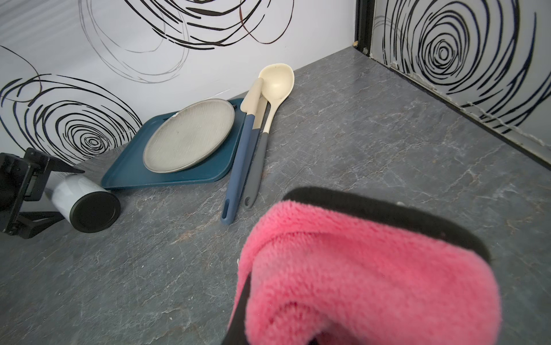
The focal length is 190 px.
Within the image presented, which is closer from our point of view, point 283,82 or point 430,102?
point 430,102

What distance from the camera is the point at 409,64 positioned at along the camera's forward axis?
1.305ft

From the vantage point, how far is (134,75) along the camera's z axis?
0.456 meters

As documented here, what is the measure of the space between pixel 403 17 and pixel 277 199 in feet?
1.374

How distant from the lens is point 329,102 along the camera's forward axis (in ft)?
1.180

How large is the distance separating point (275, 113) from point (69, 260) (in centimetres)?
42.1

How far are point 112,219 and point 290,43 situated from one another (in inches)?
20.10

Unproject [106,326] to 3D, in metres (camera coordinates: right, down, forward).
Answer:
(-0.196, 0.173, 0.231)

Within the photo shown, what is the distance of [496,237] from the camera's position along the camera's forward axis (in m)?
0.175

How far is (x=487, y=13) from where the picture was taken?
0.823 feet

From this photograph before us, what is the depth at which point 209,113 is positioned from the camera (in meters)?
0.427

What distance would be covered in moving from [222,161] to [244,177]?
2.84 inches

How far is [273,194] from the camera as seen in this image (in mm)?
274

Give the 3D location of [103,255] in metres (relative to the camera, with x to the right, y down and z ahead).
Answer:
(-0.260, 0.121, 0.300)

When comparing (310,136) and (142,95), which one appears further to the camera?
(142,95)

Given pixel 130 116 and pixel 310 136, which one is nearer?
pixel 310 136

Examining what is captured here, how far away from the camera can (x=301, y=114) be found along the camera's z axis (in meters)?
0.364

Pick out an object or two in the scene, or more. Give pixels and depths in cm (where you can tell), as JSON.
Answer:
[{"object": "spatula", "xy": [241, 155], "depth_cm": 30.0}, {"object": "grey plate", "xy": [190, 135], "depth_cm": 41.0}, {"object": "pink cloth", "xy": [358, 269]}]
